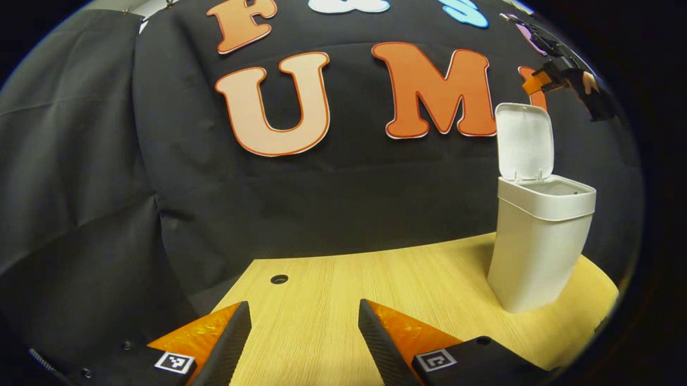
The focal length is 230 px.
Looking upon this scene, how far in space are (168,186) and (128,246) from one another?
0.777 ft

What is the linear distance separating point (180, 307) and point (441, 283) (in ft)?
2.678

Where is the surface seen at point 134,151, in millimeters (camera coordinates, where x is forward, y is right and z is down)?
(404, -554, -147)

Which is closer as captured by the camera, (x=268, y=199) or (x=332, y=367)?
(x=332, y=367)

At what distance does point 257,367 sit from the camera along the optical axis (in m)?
0.301

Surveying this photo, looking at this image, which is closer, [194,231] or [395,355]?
[395,355]

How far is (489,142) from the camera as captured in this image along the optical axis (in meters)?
0.594

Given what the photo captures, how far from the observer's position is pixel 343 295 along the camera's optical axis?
1.841 ft

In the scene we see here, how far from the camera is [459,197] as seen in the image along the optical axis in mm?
650

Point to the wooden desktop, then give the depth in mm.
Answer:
[318, 302], 541 mm

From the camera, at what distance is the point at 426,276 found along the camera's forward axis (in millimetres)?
602

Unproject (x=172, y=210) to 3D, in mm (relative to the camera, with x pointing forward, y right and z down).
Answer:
(528, -505, 54)

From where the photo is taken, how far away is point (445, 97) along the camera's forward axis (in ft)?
1.834

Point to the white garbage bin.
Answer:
(532, 253)

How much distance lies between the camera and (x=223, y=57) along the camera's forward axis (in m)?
0.509

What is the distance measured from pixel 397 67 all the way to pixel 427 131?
0.742 feet

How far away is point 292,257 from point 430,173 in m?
0.565

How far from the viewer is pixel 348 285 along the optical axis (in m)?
0.608

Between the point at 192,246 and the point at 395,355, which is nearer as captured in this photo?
the point at 395,355
